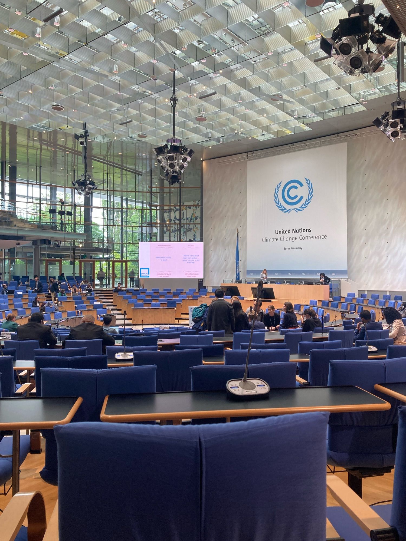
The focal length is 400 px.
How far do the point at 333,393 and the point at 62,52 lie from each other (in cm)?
1275

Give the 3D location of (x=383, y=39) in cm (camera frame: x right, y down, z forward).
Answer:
(278, -356, 614)

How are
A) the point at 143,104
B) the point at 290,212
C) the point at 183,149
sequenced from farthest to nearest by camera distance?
the point at 290,212
the point at 143,104
the point at 183,149

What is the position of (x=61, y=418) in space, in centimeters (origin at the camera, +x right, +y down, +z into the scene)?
(-66, 69, 185)

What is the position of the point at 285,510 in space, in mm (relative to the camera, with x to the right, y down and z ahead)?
(221, 640, 1065)

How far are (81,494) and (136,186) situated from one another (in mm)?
24902

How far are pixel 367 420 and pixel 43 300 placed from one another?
49.5 ft

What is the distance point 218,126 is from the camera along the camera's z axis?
17.3 meters

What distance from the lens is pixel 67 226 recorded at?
23.4 m

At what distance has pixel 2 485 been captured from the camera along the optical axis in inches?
105

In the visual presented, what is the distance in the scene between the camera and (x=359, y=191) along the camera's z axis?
17.5m

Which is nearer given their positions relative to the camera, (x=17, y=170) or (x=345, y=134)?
(x=345, y=134)

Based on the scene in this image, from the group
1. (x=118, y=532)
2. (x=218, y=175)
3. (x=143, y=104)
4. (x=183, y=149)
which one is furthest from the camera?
(x=218, y=175)

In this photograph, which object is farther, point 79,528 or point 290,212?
point 290,212

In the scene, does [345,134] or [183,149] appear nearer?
[183,149]

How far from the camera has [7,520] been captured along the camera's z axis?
3.96ft

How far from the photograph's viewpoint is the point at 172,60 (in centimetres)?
1190

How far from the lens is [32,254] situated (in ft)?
81.2

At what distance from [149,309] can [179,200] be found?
1217cm

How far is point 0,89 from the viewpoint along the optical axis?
13.9 metres

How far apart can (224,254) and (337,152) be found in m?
7.79

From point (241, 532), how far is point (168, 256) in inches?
772

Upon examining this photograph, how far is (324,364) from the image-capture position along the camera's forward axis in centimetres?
344
